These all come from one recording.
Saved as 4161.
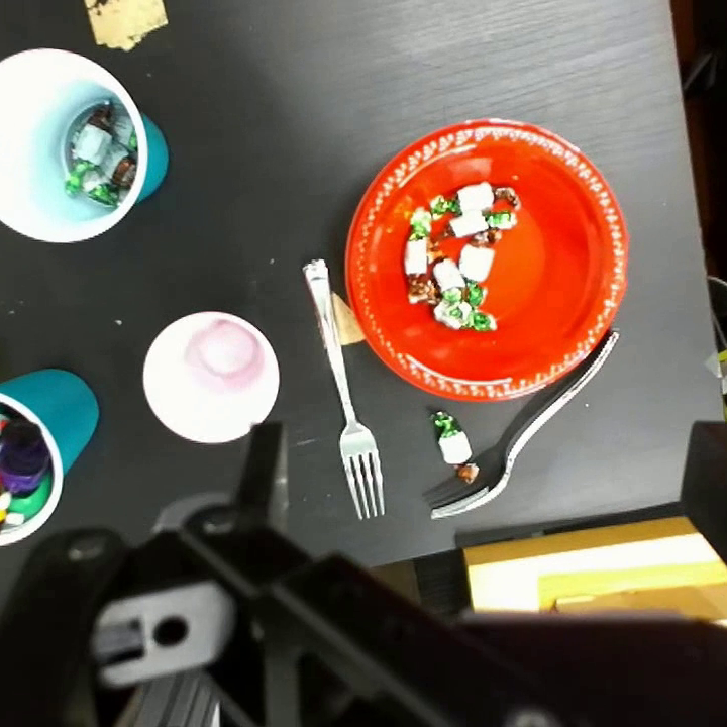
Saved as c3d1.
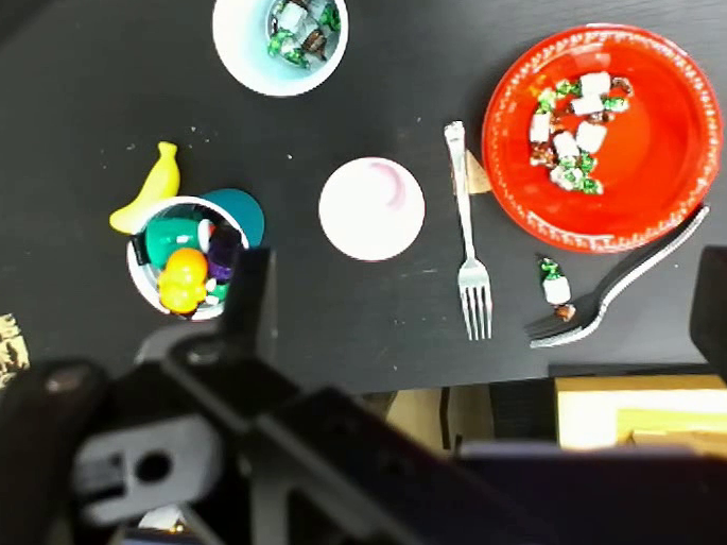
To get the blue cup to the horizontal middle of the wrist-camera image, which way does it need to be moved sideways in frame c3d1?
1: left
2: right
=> 2
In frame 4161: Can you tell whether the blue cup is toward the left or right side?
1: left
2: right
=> 1
